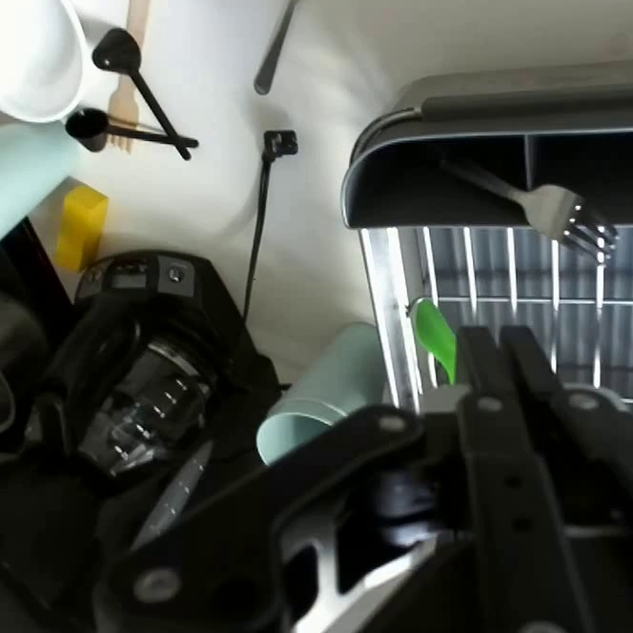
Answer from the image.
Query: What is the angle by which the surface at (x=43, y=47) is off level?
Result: approximately 5 degrees
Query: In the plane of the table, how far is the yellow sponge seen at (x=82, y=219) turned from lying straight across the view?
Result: approximately 69 degrees
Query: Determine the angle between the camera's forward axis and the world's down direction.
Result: approximately 42 degrees
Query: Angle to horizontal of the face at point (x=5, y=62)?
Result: approximately 27 degrees
